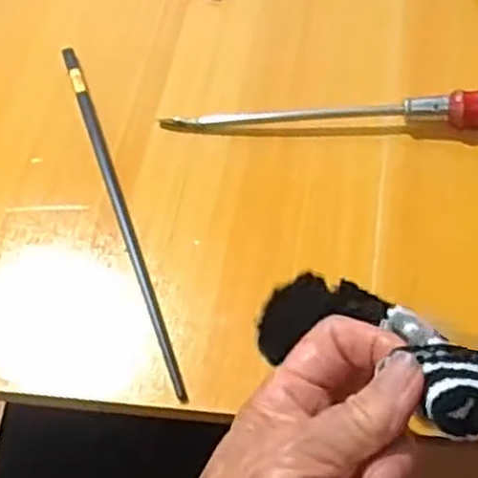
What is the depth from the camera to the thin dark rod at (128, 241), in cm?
40.5
